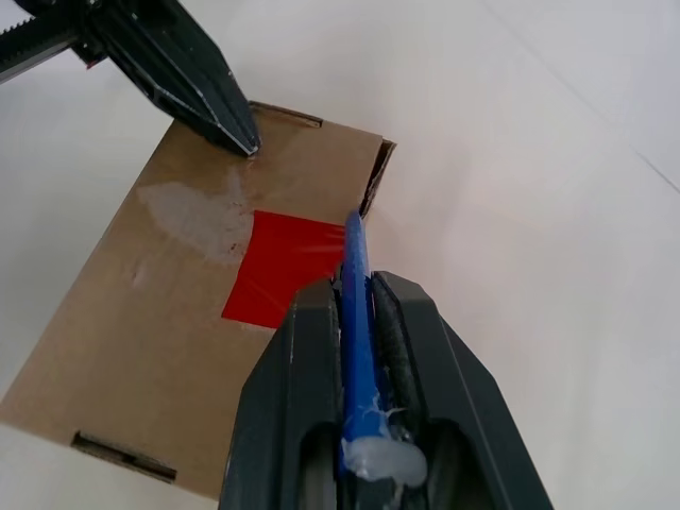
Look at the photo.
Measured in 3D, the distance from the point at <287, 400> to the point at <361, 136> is 12 centimeters.
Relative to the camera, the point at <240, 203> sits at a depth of 15 centimeters.
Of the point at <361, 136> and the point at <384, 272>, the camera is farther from the point at <361, 136>.
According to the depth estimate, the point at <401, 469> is 6 centimeters from the camera.
